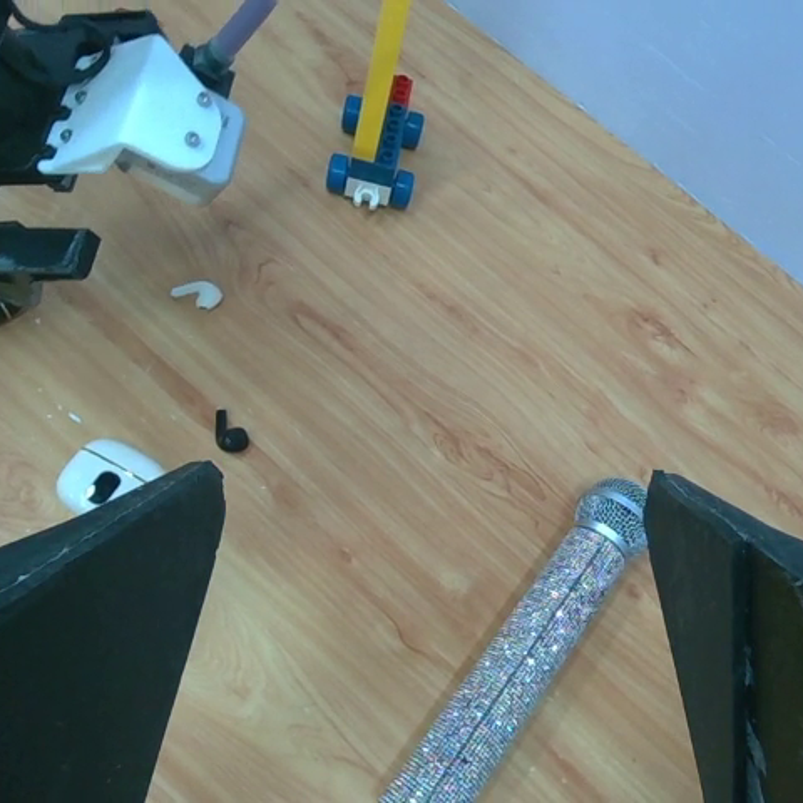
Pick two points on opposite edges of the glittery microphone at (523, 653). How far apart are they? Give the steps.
Actual size: about 3.6 cm
Opposite edges: (497, 636), (554, 674)
Apparent size = sqrt((554 - 497)^2 + (674 - 636)^2) = 69 px
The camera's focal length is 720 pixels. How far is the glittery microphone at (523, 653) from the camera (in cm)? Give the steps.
Depth = focal length * actual size / apparent size = 720 * 3.6 / 69 = 37.6 cm
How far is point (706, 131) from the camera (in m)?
0.589
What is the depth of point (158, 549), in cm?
11.7
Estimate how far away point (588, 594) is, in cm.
40.4
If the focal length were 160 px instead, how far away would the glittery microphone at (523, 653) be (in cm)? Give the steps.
Depth = focal length * actual size / apparent size = 160 * 3.6 / 69 = 8.3 cm
